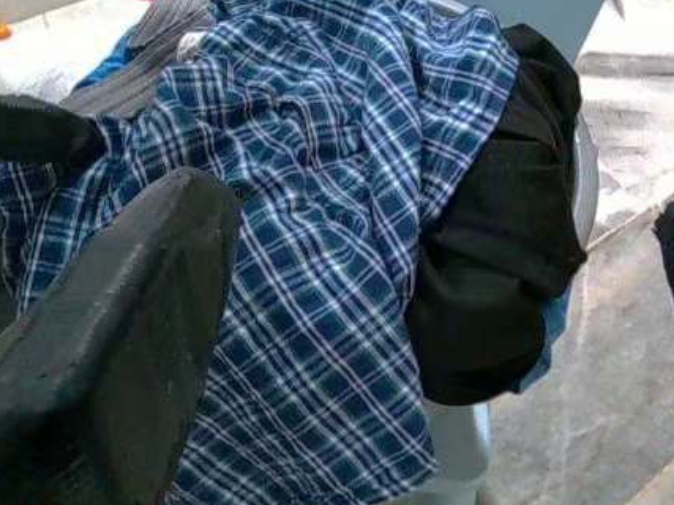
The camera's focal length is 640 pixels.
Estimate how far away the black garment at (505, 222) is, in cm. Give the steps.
Real size ~ 6.9 cm
Endpoints: (450, 201), (585, 254)
Apparent size = sqrt((585 - 450)**2 + (254 - 201)**2) = 145 px
Depth = focal length * real size / apparent size = 640 * 6.9 / 145 = 30.5 cm
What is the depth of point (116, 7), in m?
1.348
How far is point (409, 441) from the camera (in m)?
0.277
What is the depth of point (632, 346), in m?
0.928
